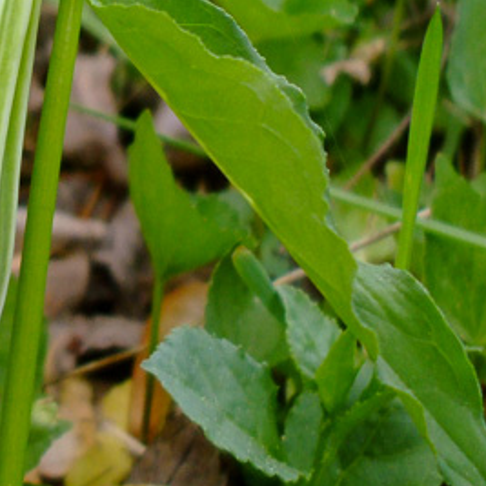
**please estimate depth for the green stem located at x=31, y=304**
I'd say 272 mm.

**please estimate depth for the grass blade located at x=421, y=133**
I'd say 292 mm.

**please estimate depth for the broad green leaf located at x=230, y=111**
I'd say 245 mm.

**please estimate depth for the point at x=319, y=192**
I'd say 240 mm.

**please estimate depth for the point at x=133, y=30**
I'd say 248 mm.

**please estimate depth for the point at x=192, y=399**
I'd say 287 mm.

